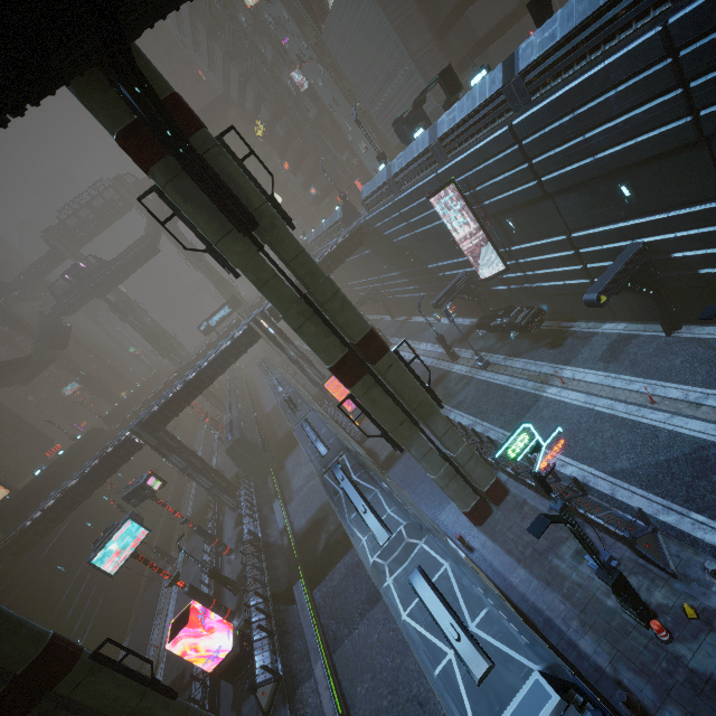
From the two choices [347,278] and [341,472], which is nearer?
[341,472]

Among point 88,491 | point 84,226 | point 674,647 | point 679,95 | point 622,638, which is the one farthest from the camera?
point 84,226

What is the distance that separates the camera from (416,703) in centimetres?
1355

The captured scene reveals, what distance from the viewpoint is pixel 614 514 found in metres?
12.7

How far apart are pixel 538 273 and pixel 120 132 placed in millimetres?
20704

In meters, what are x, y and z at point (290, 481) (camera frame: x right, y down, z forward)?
(-6.30, 11.51, 33.34)

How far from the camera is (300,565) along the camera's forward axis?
2339 cm

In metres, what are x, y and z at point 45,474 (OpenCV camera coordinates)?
(-32.97, 12.33, 37.75)

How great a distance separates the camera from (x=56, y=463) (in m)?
40.5

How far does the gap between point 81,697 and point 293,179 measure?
70.9 meters

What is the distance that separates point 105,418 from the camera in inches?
2338

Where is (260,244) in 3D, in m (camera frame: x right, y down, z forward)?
(-3.22, -3.73, 11.77)

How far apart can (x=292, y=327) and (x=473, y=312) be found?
73.2 feet

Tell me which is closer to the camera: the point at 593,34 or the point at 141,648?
the point at 593,34

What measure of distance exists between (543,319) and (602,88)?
12.6 m

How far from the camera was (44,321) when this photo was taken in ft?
178

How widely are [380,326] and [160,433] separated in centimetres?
2732

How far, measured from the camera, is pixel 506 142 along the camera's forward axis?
16.6 metres

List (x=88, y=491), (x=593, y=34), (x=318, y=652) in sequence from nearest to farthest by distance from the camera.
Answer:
(x=593, y=34) → (x=318, y=652) → (x=88, y=491)

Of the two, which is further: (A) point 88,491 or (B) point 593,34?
(A) point 88,491

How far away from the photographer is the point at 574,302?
2112 centimetres

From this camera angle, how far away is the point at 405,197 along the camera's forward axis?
2544 centimetres

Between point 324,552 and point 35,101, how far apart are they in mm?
24283
